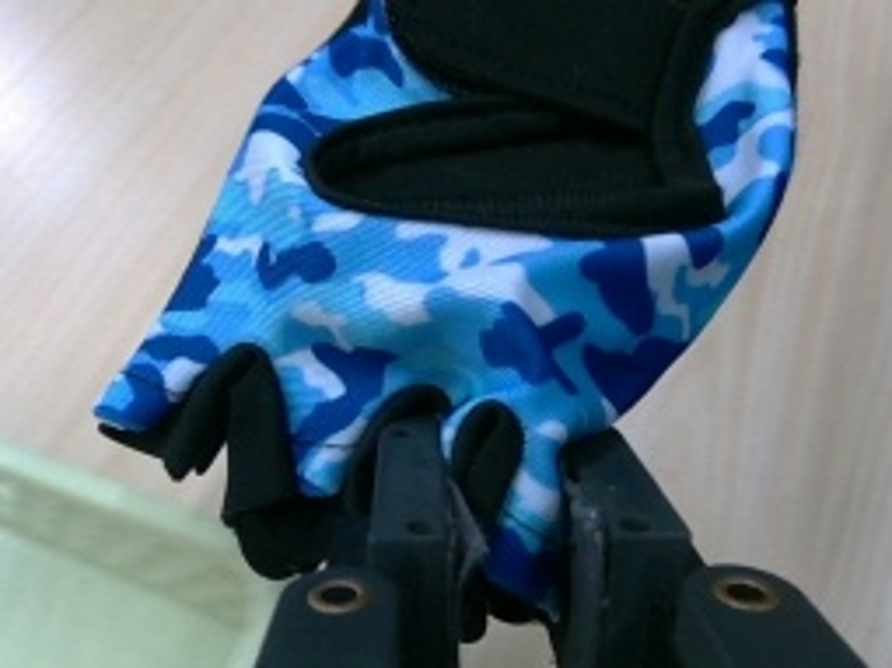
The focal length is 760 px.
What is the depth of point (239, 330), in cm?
9.2
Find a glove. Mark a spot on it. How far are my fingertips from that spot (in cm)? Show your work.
Where the fingertips would meet: pixel (498, 470), depth: about 11.4 cm
Glove: pixel (501, 187), depth: about 9.1 cm
Forward = object depth - fingertip depth = 9.1 - 11.4 = -2.3 cm
Right of the fingertips: about -0.1 cm
Down from the fingertips: about -3.5 cm
Distance = sqrt(forward^2 + right^2 + down^2) = sqrt((-2.3)^2 + (-0.1)^2 + (-3.5)^2) = 4.2 cm
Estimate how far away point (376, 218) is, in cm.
8.7
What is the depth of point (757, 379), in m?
0.22
